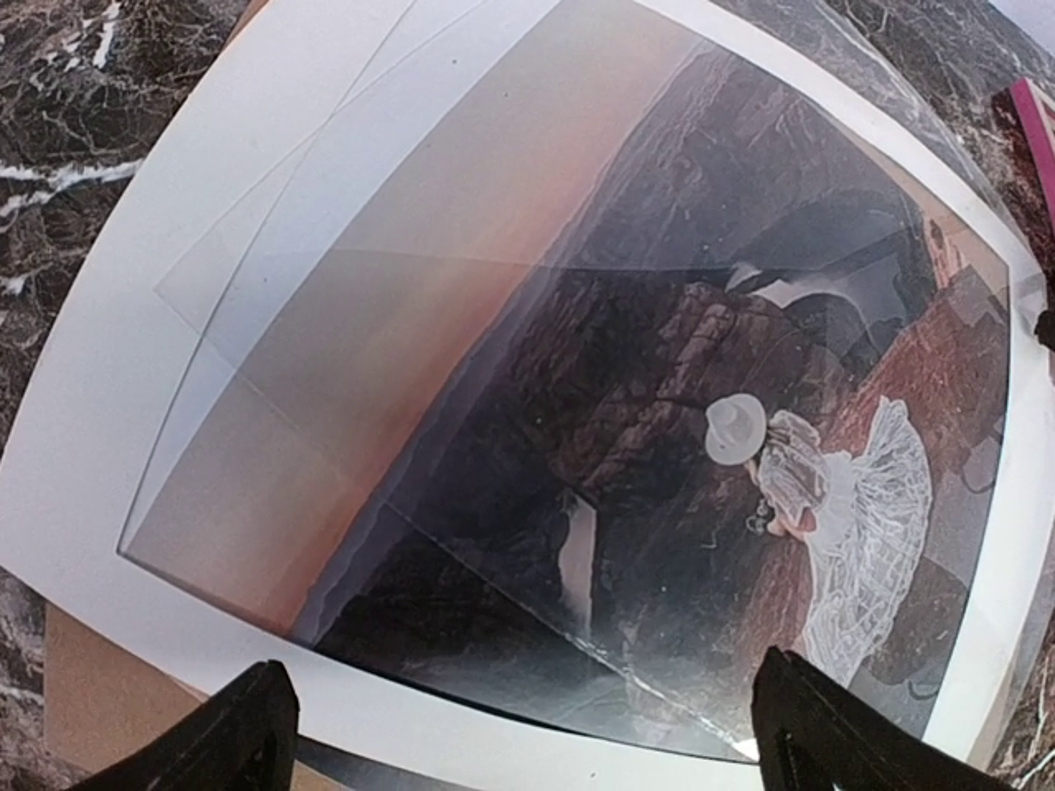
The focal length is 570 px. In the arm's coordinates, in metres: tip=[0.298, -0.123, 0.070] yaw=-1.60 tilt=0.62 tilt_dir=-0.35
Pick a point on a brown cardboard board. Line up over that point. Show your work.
Brown cardboard board: pixel (98, 711)
Where the gripper would land: (481, 632)
Offset right in the image ≈ -0.117 m
Offset up in the image ≈ -0.032 m
Image right, in the arm's axes = (cos(yaw), sin(yaw)) = (cos(-1.60), sin(-1.60)) = (-0.029, -1.000)
Image up, in the arm's axes = (-sin(yaw), cos(yaw)) = (1.000, -0.029)
Move = offset right × image right + offset up × image up = -0.117 × (-0.029, -1.000) + (-0.032) × (1.000, -0.029) = (-0.029, 0.118) m
Target = tip + move = (0.298, -0.123) + (-0.029, 0.118) = (0.269, -0.005) m
Distance to move = √((-0.029)² + 0.118²) = 0.122 m
Already lined up (within 0.02 m)? 0.122 ≥ 0.02, so no
